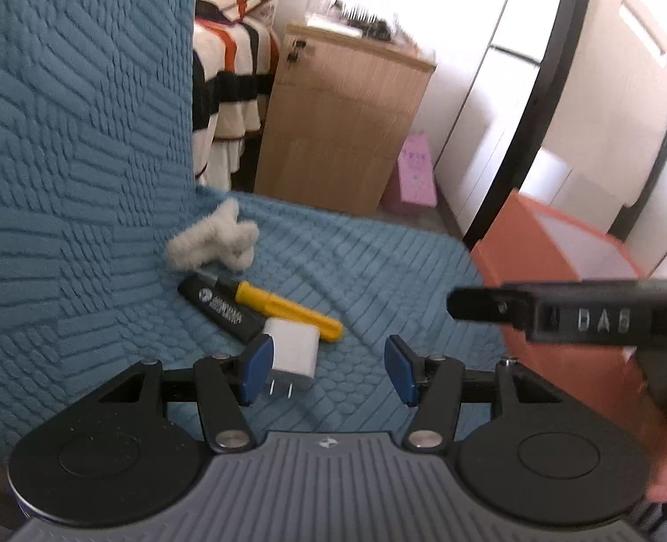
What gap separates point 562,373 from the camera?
0.766 ft

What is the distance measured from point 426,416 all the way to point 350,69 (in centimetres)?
88.1

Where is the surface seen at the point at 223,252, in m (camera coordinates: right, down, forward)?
(-0.100, -0.017, 0.286)

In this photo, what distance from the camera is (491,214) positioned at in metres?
0.404

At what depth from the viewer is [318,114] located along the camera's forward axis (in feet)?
2.757

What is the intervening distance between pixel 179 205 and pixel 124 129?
13.2 centimetres

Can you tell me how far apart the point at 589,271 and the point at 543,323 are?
0.506 meters

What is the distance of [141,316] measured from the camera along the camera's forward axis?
230 mm

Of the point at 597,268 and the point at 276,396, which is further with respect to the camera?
the point at 597,268

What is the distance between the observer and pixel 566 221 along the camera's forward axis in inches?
15.19

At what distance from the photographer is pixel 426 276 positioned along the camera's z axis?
1.202 feet

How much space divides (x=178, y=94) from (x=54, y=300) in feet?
0.744

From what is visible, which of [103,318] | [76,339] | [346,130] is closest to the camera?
[76,339]

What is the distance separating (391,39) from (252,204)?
846 mm

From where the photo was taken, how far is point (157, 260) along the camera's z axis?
269mm

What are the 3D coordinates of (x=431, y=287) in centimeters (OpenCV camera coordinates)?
(10.9, 1.9, 35.3)

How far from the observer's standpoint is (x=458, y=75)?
1.120 metres

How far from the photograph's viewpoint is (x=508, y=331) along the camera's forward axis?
1.052 feet

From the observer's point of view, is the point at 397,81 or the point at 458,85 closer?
the point at 397,81

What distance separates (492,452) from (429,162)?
132.5 cm

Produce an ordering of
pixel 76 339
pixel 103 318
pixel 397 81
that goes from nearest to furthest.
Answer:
pixel 76 339, pixel 103 318, pixel 397 81

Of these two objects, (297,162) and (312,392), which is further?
(297,162)

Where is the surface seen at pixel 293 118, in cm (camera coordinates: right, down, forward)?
(-11.1, -43.1, 84.6)
